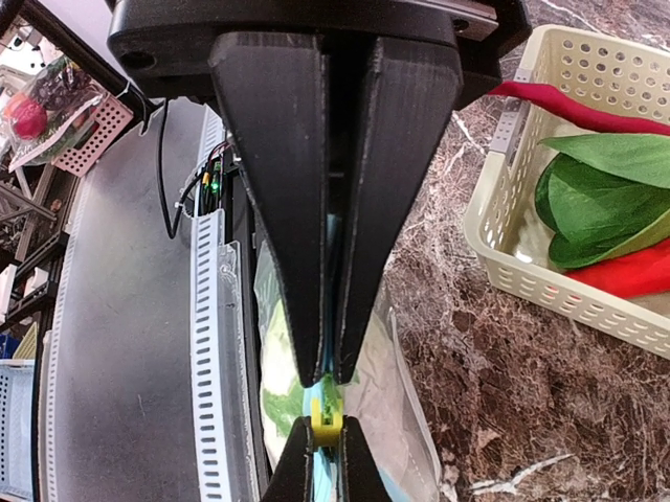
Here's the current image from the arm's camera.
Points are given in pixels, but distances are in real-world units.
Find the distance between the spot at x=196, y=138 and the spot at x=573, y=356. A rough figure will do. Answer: 52 centimetres.
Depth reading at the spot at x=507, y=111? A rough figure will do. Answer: 20 centimetres.
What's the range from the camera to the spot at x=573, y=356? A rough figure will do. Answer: 20 centimetres.
